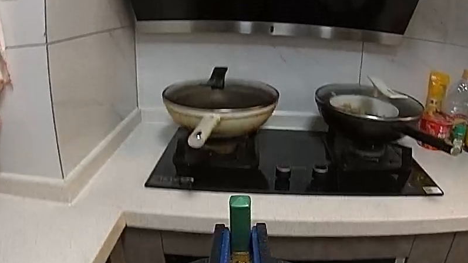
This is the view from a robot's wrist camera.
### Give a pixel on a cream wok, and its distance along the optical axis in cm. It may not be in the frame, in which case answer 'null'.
<220, 111>, 87 centimetres

